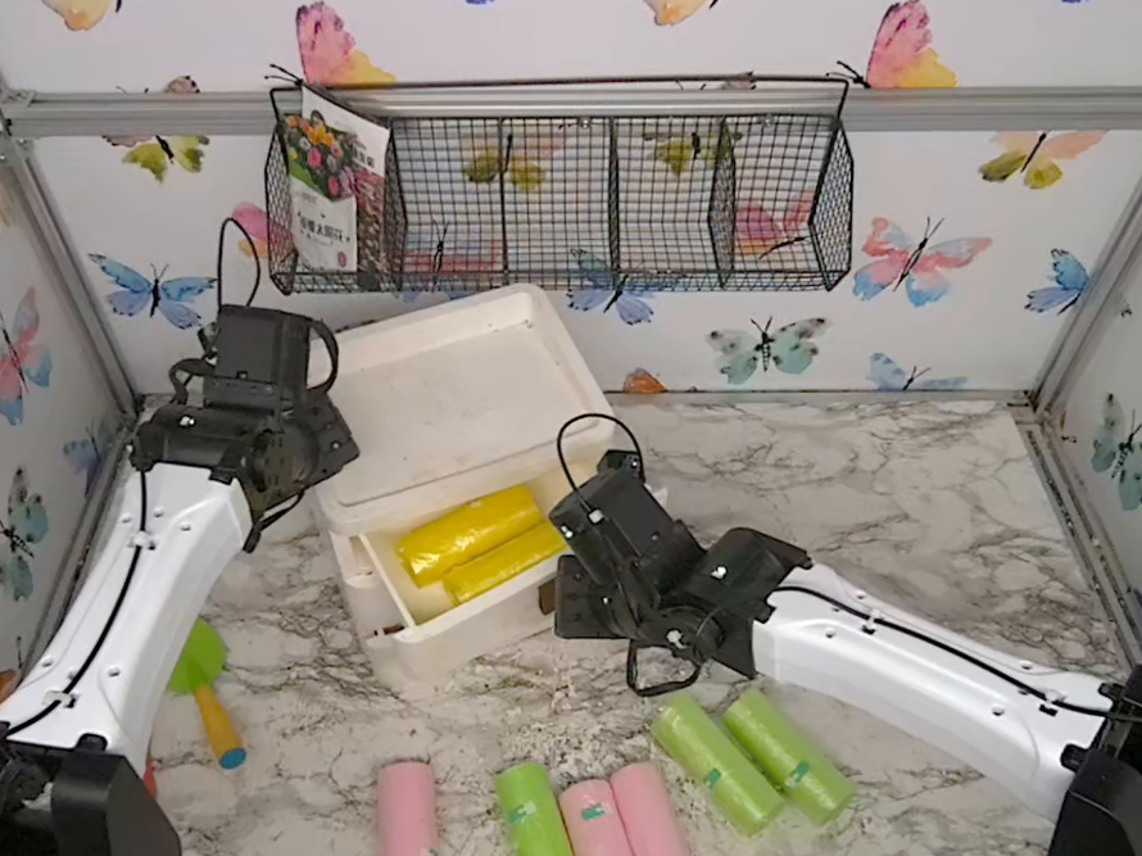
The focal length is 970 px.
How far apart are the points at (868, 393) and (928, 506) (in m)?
0.204
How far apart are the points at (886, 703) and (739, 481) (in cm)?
64.1
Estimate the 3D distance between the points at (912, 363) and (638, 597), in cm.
76.7
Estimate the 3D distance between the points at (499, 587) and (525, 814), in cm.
21.6
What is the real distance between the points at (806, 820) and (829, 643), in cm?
41.6
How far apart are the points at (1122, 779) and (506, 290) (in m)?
0.672
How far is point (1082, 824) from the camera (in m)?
0.446
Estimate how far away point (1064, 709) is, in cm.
47.6
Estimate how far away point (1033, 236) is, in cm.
108.5
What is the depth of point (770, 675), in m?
0.580
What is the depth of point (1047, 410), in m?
1.251
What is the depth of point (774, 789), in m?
0.872
